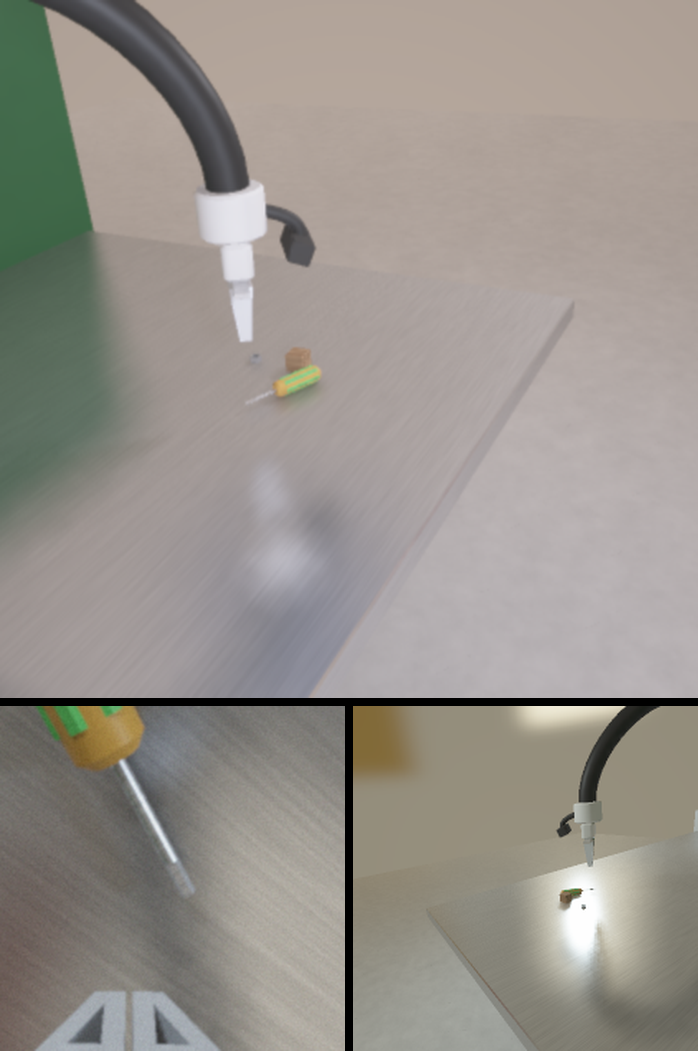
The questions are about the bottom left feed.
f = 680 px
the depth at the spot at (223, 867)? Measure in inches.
Looks like 7.0 in.
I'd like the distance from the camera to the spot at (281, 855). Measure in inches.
Its depth is about 7.0 in.
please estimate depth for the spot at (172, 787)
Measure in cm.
Around 16.9 cm.
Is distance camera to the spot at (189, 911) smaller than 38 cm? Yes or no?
Yes
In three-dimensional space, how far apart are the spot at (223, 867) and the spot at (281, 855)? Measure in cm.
Just about 1.5 cm.
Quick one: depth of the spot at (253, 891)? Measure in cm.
18.1 cm from the camera.
